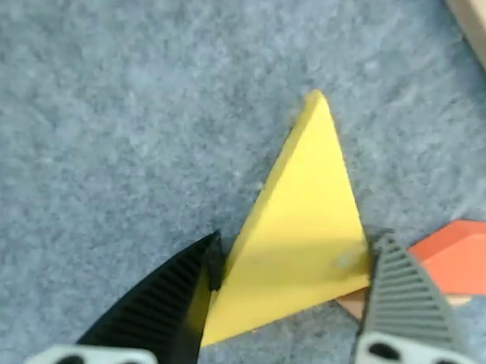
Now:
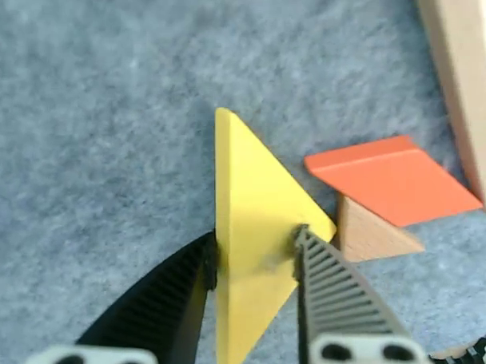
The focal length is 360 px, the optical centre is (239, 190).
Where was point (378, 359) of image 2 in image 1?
on the gripper
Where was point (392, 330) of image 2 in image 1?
on the gripper
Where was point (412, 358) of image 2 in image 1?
on the gripper
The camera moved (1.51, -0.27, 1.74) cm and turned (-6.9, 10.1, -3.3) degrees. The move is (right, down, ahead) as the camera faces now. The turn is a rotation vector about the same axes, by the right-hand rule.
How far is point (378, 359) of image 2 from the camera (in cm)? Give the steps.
Match in image 1: it moves with the camera, so can't triangulate
Depth by eye ≈ 7.3 cm
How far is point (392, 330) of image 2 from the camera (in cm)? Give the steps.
Match in image 1: it moves with the camera, so can't triangulate
Depth by eye ≈ 8.2 cm
